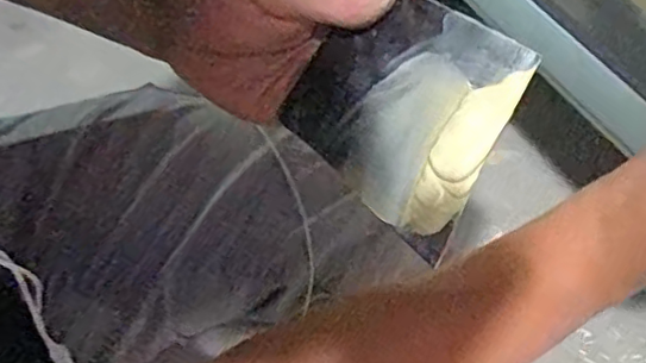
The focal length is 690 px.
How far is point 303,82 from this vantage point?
0.307 meters

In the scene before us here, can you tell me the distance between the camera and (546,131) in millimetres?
812

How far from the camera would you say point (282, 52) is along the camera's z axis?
316 mm

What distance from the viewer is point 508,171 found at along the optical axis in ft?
2.811

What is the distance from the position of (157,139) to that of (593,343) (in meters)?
0.447

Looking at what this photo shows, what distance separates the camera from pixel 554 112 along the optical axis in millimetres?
795

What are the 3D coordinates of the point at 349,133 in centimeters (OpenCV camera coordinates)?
(1.3, -1.8, 27.7)

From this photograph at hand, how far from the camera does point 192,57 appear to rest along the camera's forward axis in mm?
335

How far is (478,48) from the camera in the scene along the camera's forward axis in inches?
8.84

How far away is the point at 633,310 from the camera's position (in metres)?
0.660

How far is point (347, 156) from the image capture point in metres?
0.274

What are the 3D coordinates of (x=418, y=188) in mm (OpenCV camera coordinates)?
(32, 2, 221)

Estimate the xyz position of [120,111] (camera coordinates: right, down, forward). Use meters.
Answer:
(-0.127, -0.044, 0.521)
